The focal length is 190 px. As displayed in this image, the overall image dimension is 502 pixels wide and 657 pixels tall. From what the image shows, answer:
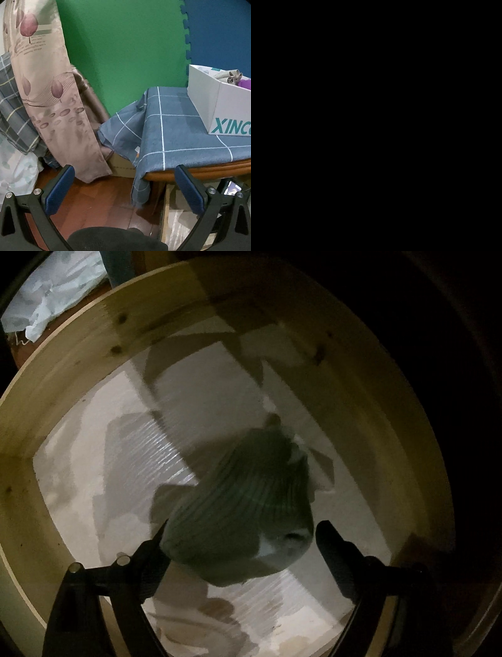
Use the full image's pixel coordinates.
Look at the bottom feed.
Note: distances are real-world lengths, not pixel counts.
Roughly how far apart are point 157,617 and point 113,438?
15.8 centimetres

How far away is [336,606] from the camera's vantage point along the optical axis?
5.66 inches

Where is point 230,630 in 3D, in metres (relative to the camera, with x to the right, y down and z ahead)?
(-0.015, 0.146, 0.125)

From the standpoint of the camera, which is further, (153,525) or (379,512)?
(379,512)

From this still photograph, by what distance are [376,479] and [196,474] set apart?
170 millimetres

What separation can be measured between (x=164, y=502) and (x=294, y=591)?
131 mm

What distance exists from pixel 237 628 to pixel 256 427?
177 millimetres

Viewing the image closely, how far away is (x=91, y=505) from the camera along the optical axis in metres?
0.117

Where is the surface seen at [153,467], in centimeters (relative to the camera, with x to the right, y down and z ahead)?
(-7.0, 0.0, 13.2)

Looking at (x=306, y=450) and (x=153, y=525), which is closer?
(x=153, y=525)

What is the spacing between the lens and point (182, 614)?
0.121m

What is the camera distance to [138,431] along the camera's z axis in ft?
0.429

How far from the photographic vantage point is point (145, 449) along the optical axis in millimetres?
131

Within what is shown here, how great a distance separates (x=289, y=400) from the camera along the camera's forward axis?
156 mm

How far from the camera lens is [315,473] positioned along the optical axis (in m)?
0.155

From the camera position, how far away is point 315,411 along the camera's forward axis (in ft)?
0.522
